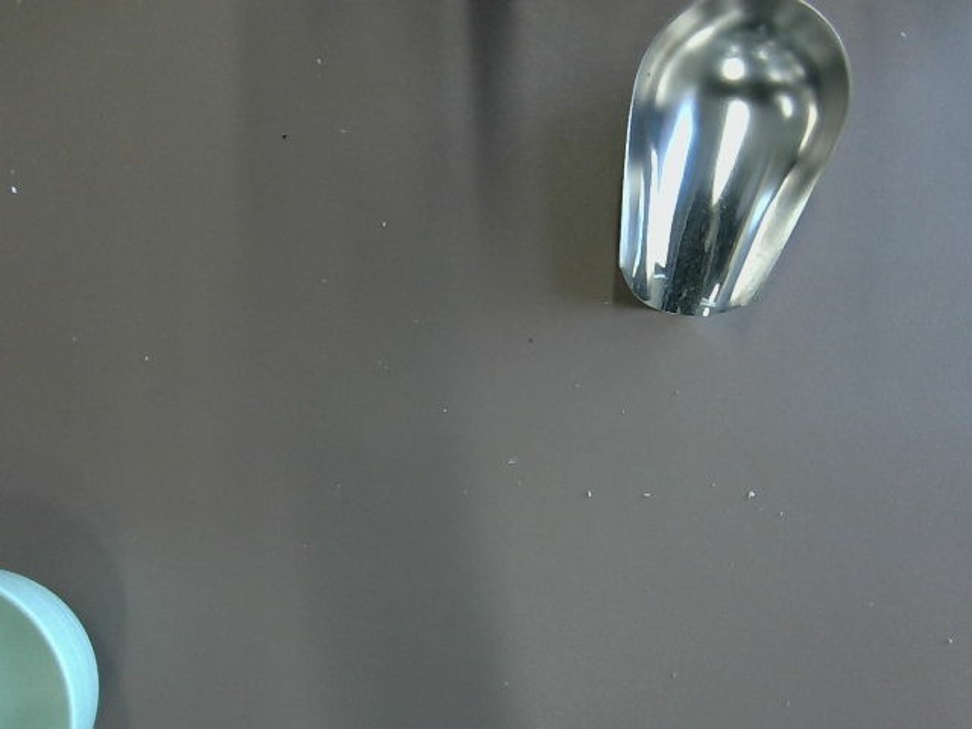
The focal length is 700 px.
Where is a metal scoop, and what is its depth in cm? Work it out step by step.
Pixel: (744, 82)
Opposite edges: (628, 147), (824, 164)
Apparent size = sqrt((824 - 628)^2 + (164 - 147)^2) = 197 px
True size ≈ 9.0 cm
Depth = focal length * true size / apparent size = 700 * 9.0 / 197 = 32.0 cm
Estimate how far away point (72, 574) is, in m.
0.368
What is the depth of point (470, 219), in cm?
35.9
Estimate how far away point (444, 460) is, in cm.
35.9
